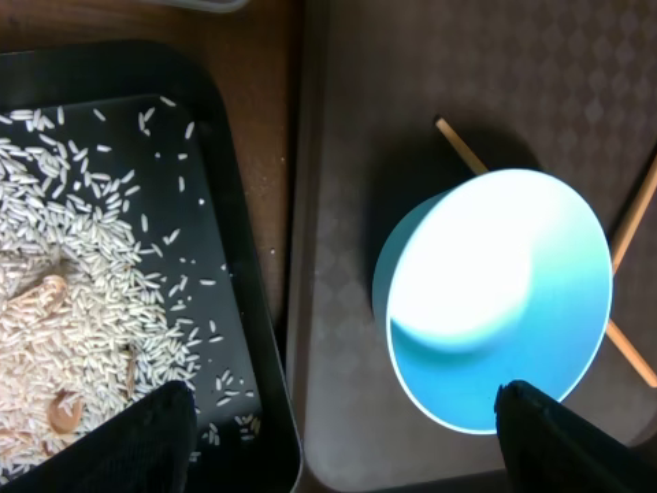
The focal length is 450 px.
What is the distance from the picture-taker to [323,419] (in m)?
0.23

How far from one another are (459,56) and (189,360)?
0.644ft

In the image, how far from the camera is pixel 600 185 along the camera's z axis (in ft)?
0.85

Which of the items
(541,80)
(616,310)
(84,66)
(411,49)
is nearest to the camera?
(84,66)

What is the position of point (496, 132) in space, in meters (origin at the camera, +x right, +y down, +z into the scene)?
(0.089, -0.061, 0.233)

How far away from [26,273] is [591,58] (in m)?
0.30

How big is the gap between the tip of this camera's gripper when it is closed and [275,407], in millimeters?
119

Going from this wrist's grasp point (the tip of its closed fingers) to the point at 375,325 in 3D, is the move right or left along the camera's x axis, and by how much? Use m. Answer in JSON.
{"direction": "right", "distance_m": 0.022}

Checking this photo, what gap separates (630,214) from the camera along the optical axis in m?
0.27

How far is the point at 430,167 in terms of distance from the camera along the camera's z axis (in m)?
0.23

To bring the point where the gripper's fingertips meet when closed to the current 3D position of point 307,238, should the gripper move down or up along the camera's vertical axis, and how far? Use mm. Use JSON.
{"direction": "up", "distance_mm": 37}

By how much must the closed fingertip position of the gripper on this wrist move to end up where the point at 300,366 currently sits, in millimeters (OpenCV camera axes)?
(-16, 25, 124)

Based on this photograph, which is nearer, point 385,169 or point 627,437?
point 385,169

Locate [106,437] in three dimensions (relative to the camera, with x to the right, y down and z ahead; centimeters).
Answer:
(-3.6, 3.1, 7.2)

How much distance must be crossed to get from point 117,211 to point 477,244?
17.0 centimetres

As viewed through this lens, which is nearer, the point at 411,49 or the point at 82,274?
the point at 82,274

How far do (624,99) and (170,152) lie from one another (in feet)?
0.84

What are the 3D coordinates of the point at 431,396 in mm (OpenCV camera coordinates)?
(47, 69, 202)

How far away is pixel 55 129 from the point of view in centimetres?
17.5

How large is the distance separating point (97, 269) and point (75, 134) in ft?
0.18

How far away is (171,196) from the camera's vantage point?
0.626ft

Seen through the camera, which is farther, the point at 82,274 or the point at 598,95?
the point at 598,95

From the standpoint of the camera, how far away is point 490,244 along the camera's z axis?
0.23 metres

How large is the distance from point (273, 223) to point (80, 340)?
0.09m

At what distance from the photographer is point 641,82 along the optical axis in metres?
0.26

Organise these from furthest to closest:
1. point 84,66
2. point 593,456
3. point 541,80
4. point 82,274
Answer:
1. point 541,80
2. point 82,274
3. point 84,66
4. point 593,456

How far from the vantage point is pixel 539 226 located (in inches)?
8.75
